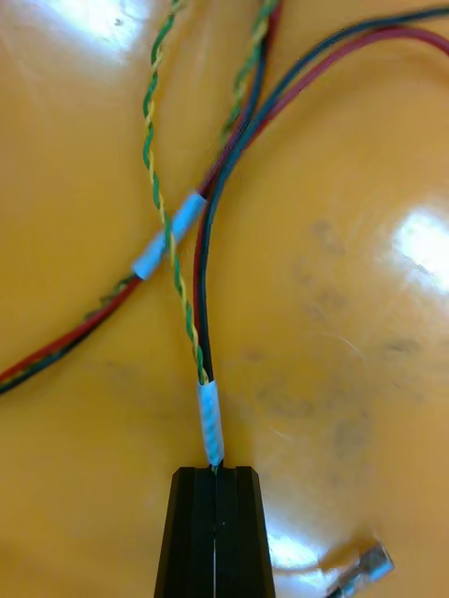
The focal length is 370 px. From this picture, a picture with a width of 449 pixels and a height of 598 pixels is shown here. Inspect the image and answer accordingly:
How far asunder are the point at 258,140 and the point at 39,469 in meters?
0.10

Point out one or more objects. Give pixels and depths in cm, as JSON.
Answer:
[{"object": "metal terminal", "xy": [369, 566], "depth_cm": 11.1}]

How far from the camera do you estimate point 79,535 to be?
0.353ft

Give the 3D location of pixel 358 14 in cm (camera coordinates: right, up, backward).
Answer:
(3.1, 6.2, -8.0)

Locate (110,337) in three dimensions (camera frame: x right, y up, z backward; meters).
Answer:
(-0.027, -0.010, -0.094)

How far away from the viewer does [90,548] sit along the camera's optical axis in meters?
0.11

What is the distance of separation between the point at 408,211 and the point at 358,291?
22 millimetres

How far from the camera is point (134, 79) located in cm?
8.1

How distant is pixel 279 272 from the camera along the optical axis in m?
0.09

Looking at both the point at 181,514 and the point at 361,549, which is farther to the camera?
the point at 361,549

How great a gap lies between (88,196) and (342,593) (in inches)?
5.40

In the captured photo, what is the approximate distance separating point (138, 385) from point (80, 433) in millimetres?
22

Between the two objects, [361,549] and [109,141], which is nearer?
[109,141]

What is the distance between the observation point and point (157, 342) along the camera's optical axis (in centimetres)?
9.5

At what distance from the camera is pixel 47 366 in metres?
0.09

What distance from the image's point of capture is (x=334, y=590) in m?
0.11

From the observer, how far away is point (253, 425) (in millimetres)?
101
